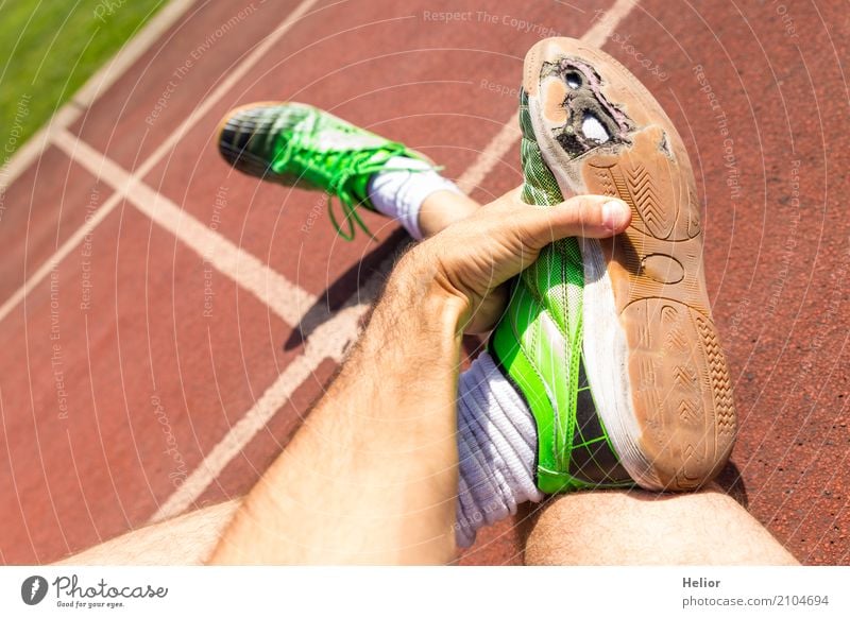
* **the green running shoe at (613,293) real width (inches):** 4.9
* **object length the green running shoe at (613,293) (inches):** 11.2
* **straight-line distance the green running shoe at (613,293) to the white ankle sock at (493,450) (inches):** 4.9
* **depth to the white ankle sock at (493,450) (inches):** 24.3
